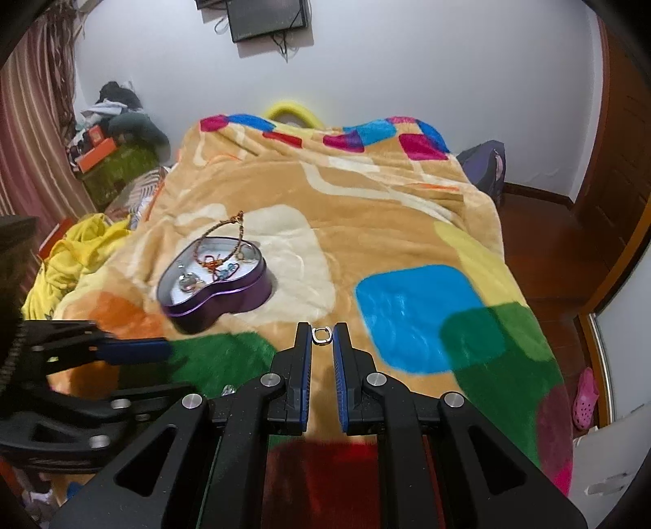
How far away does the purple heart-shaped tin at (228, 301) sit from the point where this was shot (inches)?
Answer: The depth is 7.7 inches.
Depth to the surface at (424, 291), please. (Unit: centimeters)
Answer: 19.7 centimeters, roughly.
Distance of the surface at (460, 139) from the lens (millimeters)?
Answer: The camera is 1146 millimeters from the surface at (460, 139).
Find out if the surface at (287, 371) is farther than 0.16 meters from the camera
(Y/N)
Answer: N.
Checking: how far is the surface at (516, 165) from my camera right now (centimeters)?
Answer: That's 114.3 centimeters.
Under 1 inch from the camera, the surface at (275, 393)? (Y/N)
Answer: N.
